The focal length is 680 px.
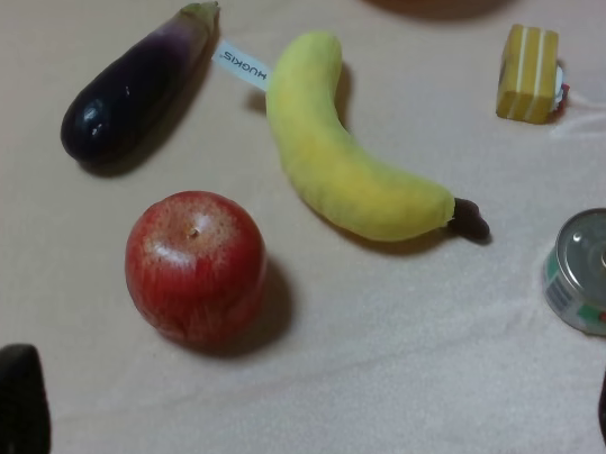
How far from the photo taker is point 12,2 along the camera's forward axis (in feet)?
1.714

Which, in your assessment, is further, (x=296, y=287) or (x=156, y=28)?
(x=156, y=28)

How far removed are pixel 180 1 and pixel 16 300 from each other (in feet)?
0.864

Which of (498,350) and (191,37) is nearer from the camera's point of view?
(498,350)

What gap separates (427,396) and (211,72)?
268 millimetres

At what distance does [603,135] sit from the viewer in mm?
462

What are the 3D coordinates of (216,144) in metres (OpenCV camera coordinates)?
(-0.058, -0.055, 0.454)

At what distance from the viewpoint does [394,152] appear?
45.3 centimetres

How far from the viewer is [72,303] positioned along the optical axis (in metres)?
0.393

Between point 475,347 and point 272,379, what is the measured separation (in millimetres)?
113

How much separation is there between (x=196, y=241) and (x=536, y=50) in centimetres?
27.8

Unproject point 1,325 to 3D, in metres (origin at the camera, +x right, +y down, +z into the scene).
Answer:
(-0.169, 0.055, 0.386)

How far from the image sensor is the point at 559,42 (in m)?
0.508

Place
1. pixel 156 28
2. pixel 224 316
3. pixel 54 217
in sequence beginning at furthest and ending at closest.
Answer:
pixel 156 28
pixel 54 217
pixel 224 316

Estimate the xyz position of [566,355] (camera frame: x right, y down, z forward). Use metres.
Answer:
(0.144, 0.070, 0.382)

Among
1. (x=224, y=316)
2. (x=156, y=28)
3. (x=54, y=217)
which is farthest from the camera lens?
(x=156, y=28)

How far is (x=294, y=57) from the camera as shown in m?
0.440

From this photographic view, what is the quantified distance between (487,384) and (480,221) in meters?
0.098

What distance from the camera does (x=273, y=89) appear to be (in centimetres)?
43.1

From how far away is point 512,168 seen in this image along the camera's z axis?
1.468 ft

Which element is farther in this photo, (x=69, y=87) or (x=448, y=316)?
(x=69, y=87)

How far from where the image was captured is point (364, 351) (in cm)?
38.0

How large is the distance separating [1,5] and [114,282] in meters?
0.265
